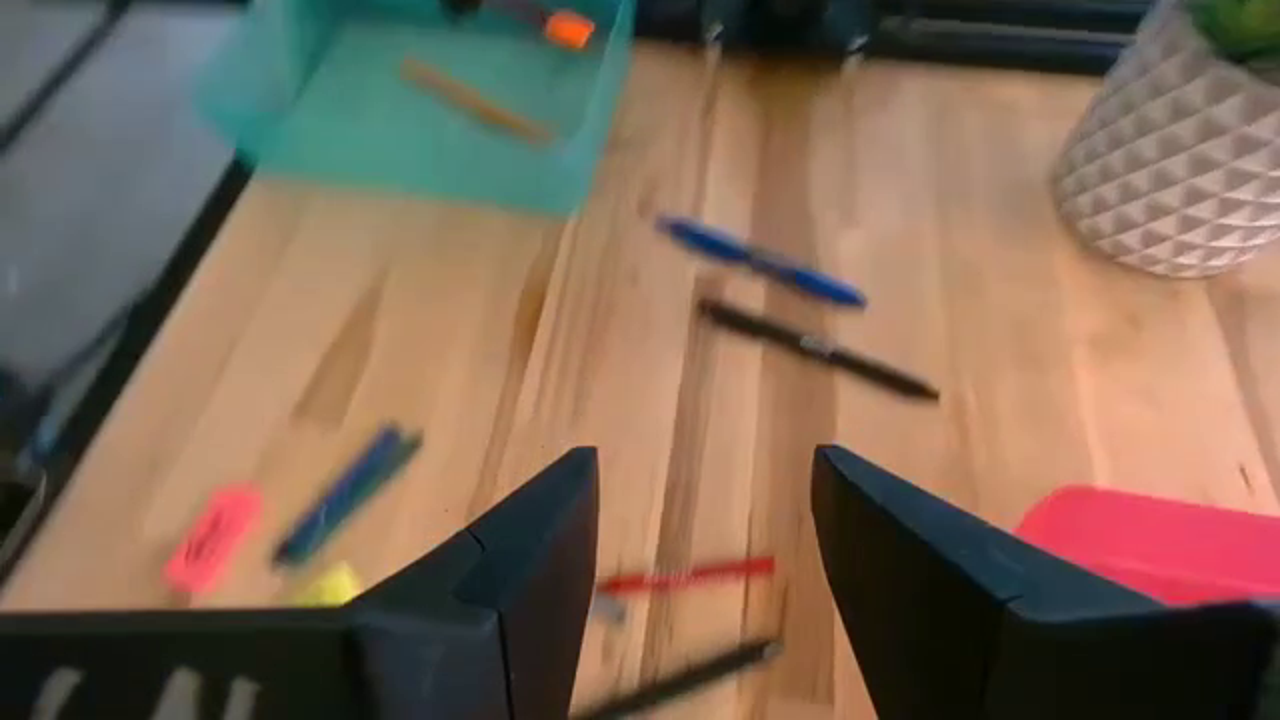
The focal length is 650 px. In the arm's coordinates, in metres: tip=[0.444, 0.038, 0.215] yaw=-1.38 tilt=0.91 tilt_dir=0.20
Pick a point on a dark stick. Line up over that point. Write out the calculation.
Dark stick: at (671, 687)
Going straight down, the gripper lands at: (681, 653)
Gap right in the picture ≈ -0.006 m
Gap up in the picture ≈ -0.014 m
Picture right, in the arm's axes = (cos(yaw), sin(yaw)) = (cos(-1.38), sin(-1.38)) = (0.190, -0.982)
Picture up, in the arm's axes = (-sin(yaw), cos(yaw)) = (0.982, 0.190)
Move = gap right * picture right + gap up * picture up = -0.006 * (0.190, -0.982) + (-0.014) * (0.982, 0.190) = (-0.015, 0.003) m
Goal = tip + move = (0.444, 0.038) + (-0.015, 0.003) = (0.429, 0.041) m
Length of the move = sqrt((-0.015)^2 + 0.003^2) = 0.015 m
Lined up before the move (within 0.02 m)? 0.015 < 0.02, so yes
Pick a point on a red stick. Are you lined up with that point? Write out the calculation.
Red stick: at (691, 577)
Going straight down, the gripper lands at: (681, 653)
Gap right in the picture ≈ 0.005 m
Gap up in the picture ≈ 0.035 m
Picture right, in the arm's axes = (cos(yaw), sin(yaw)) = (cos(-1.38), sin(-1.38)) = (0.190, -0.982)
Picture up, in the arm's axes = (-sin(yaw), cos(yaw)) = (0.982, 0.190)
Move = gap right * picture right + gap up * picture up = 0.005 * (0.190, -0.982) + 0.035 * (0.982, 0.190) = (0.035, 0.002) m
Goal = tip + move = (0.444, 0.038) + (0.035, 0.002) = (0.479, 0.040) m
Length of the move = sqrt(0.035^2 + 0.002^2) = 0.035 m
Lined up (within 0.02 m)? 0.035 >= 0.02, so no
